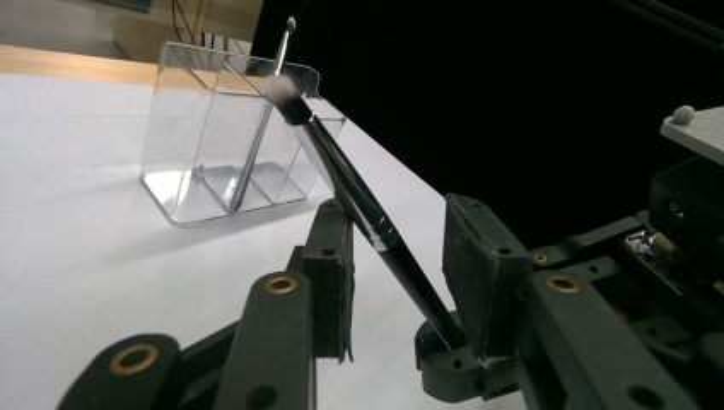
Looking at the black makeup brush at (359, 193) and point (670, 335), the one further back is point (670, 335).
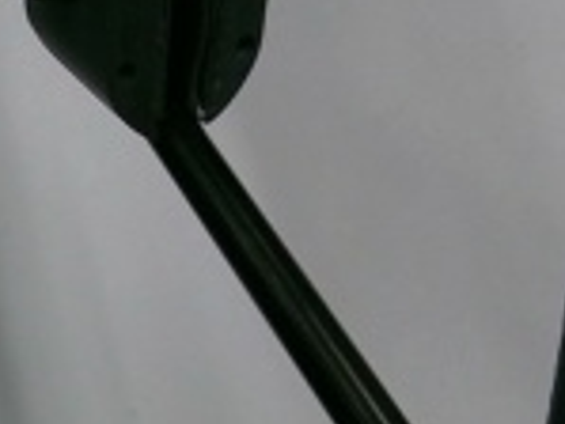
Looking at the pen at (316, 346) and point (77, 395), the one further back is point (77, 395).
